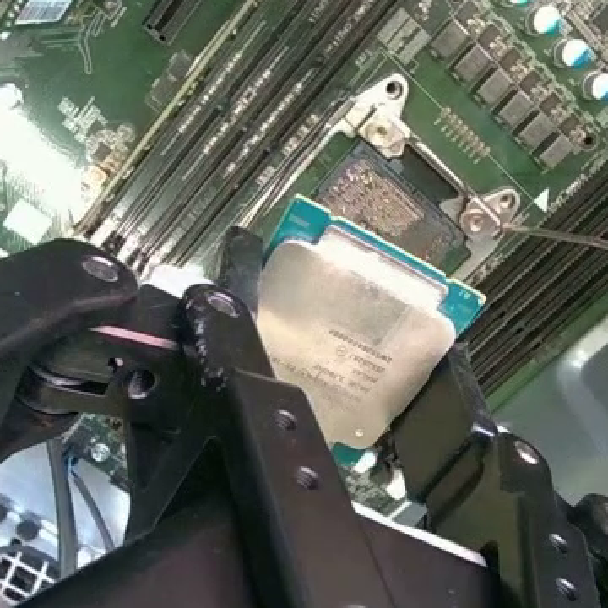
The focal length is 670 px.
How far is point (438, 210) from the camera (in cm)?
23.3
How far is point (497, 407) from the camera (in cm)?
27.7
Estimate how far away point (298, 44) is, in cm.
21.0
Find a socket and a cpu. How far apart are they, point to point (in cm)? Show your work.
Socket: at (392, 173), depth ~ 22.7 cm
Cpu: at (357, 335), depth ~ 13.7 cm
Gap in the image plane ~ 6.1 cm
Depth gap = 22.7 - 13.7 = 9.0 cm
Distance = sqrt(gap in the image plane**2 + depth gap**2) = sqrt(6.1**2 + 9.0**2) = 10.9 cm
